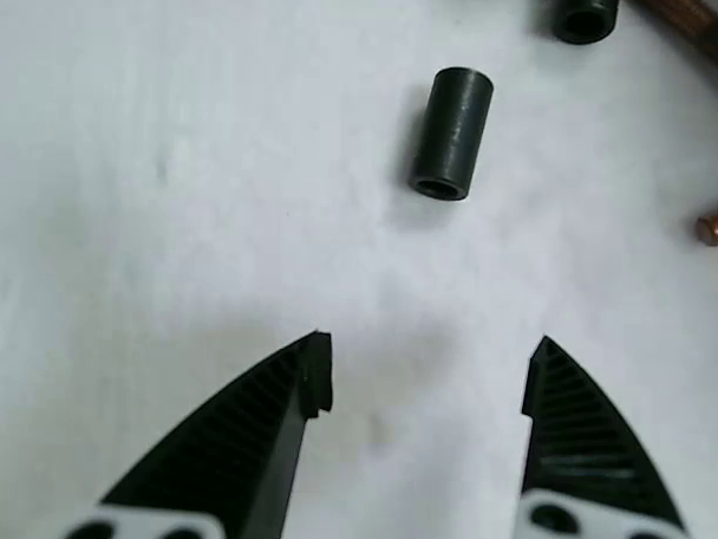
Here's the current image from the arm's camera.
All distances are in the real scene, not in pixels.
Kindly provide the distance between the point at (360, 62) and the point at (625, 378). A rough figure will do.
13 cm.
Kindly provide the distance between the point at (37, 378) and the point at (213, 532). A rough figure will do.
12 cm.
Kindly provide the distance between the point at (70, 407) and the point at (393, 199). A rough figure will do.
12 cm.
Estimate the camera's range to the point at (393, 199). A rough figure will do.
16 cm.
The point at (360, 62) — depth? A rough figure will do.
18 cm.
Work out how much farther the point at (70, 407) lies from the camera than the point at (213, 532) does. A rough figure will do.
9 cm.
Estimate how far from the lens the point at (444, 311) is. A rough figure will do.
15 cm.
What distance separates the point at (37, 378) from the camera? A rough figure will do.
16 cm.
